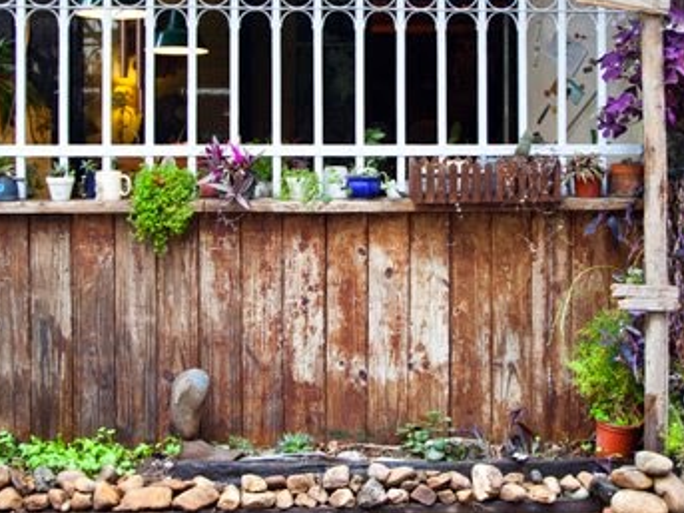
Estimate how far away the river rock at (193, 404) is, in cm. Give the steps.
Endpoints: (198, 368), (180, 437)
Real size ~ 31.3 cm
Apparent size = sqrt((198 - 180)**2 + (437 - 368)**2) = 71 px
Focal length ~ 1030 px
Distance = focal length * real size / apparent size = 1030 * 31.3 / 71 = 454.1 cm
